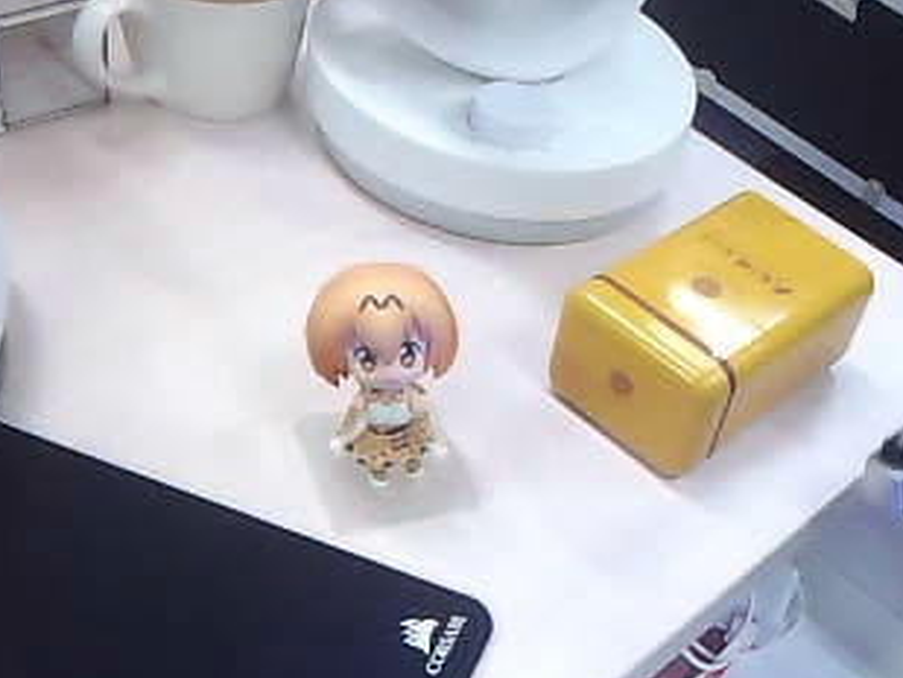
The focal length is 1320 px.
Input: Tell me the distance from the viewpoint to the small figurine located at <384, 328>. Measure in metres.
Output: 0.478
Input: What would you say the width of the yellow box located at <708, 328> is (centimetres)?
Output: 9.0
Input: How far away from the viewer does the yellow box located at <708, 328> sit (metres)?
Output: 0.563
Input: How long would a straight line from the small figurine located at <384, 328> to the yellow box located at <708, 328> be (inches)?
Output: 5.9
